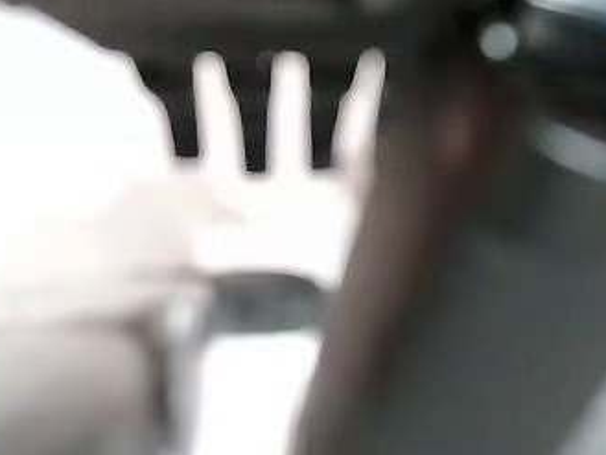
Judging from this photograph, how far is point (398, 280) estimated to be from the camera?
2.43 inches

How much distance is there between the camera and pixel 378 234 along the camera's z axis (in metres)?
0.065

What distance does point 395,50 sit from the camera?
6.2cm

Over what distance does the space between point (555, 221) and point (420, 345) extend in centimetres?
2.1

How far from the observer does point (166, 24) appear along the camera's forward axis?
6.2cm

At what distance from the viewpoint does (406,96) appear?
0.062m

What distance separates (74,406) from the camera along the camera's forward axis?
0.120m

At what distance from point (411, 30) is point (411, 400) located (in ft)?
0.139

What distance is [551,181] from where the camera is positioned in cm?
4.9

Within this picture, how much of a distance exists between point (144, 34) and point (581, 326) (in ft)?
0.187

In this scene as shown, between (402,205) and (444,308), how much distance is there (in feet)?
0.039

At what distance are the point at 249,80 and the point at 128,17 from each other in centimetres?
8.1

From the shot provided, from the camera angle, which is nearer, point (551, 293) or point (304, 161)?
point (551, 293)

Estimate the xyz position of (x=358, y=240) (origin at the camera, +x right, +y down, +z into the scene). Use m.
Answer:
(0.007, 0.002, 0.070)

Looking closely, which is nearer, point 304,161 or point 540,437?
point 540,437

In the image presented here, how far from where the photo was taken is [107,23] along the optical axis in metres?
0.061

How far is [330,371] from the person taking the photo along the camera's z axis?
3.03 inches

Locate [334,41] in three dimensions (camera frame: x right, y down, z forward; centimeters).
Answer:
(0.3, -2.1, 6.2)

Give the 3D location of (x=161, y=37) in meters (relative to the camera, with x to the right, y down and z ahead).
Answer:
(-0.017, -0.022, 0.066)
